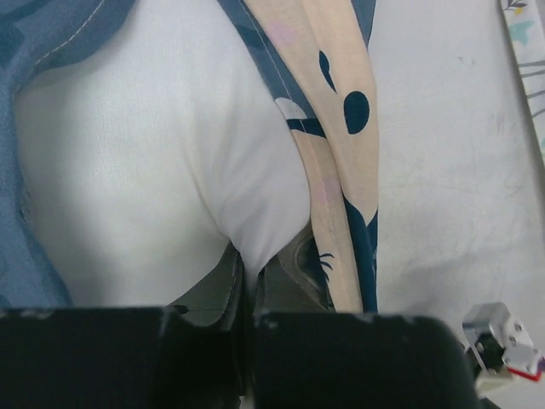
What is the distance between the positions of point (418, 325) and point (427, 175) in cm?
41.1

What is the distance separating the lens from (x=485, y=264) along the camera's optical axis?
42.6cm

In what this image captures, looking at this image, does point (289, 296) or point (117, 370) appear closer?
point (117, 370)

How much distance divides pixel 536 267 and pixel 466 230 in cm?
11.8

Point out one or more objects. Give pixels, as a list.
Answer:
- pillow (145,162)

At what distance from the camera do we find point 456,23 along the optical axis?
384mm

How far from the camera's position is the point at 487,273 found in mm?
428

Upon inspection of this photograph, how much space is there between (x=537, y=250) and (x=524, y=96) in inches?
7.78

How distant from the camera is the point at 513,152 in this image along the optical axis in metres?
0.412

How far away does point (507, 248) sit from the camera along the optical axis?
1.401 feet

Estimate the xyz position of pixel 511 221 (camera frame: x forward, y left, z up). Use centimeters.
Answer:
(42.3, -30.9, -2.0)

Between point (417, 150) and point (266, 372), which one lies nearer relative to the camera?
point (266, 372)

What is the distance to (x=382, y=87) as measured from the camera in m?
0.380

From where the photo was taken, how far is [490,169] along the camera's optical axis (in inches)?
16.18

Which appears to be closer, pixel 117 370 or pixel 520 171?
pixel 117 370

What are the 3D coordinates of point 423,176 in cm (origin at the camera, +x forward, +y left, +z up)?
(40.0, -18.4, 3.5)

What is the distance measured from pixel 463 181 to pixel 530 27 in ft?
0.592

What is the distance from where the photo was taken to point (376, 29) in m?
0.373
